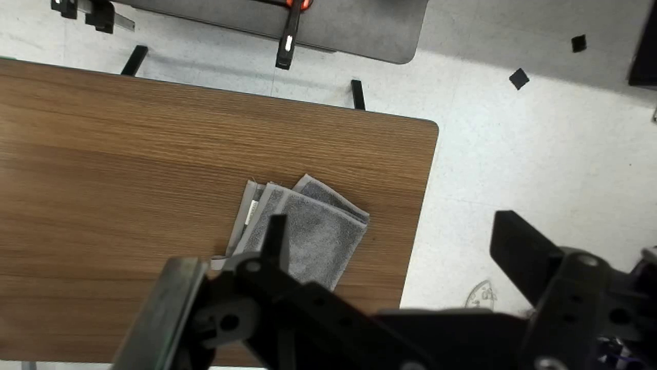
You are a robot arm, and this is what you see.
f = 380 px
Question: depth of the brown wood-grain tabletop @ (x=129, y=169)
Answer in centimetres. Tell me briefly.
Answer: From the viewpoint of this photo, the brown wood-grain tabletop @ (x=129, y=169) is 53.0 cm away.

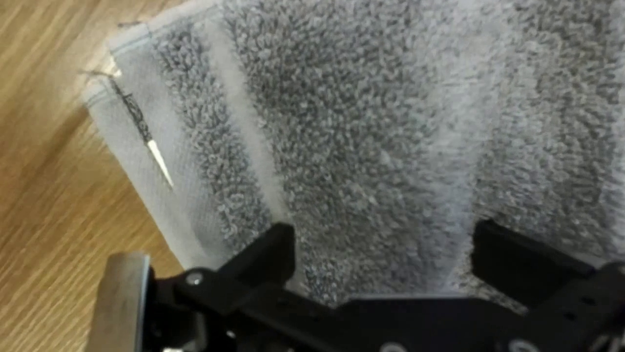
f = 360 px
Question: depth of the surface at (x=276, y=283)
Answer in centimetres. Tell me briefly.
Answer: From the viewpoint of this photo, the surface at (x=276, y=283) is 9.7 cm away.

